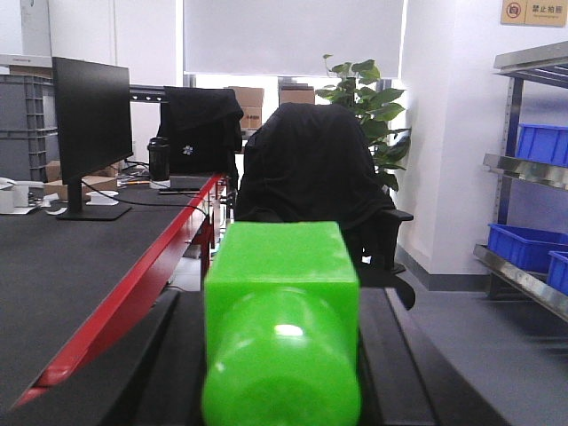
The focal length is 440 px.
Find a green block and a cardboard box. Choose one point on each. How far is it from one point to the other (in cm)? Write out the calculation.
Green block: at (282, 283), depth ≈ 8.3 cm
Cardboard box: at (101, 182), depth ≈ 167.5 cm
Difference in the image plane ≈ 65.8 cm
Depth difference = 167.5 - 8.3 = 159.2 cm
Total distance = √(difference in the image plane² + depth difference²) = √(65.8² + 159.2²) = 172.3 cm
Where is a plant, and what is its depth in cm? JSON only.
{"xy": [374, 106], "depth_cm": 295.3}
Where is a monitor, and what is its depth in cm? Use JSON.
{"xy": [91, 92], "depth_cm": 123.2}
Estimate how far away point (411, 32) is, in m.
3.068
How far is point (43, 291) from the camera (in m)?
0.819
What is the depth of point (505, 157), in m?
2.243
